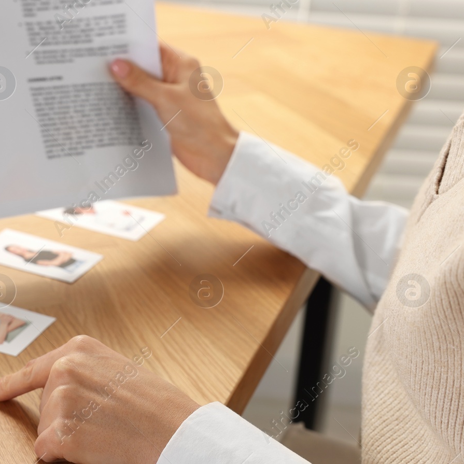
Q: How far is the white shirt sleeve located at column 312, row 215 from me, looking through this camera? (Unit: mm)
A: It's 943 millimetres away.
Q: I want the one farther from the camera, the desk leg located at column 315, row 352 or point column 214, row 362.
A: The desk leg located at column 315, row 352 sits farther back.
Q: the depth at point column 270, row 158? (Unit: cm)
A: It's 96.1 centimetres away.
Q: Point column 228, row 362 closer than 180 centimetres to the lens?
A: yes
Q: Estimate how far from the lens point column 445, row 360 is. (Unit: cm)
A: Approximately 73.2 centimetres.
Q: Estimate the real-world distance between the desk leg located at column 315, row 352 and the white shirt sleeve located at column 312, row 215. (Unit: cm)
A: About 50.4 centimetres apart.
